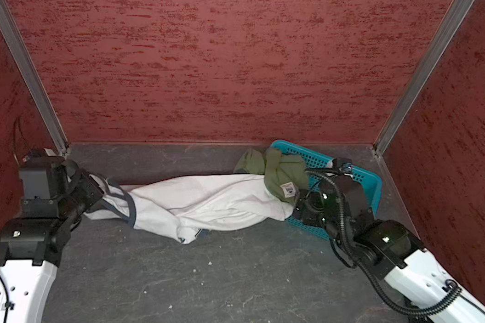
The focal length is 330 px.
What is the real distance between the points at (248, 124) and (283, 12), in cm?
38.9
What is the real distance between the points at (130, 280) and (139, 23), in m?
0.709
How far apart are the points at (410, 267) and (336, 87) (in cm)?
74.6
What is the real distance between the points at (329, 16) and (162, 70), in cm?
50.3
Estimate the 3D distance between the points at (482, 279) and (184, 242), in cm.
74.6
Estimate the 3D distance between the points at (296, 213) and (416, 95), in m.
0.705
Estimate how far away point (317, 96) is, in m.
1.111
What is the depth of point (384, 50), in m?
0.997
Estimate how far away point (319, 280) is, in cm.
91.5
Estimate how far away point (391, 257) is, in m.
0.482
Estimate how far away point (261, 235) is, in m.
0.997
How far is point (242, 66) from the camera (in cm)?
101.4
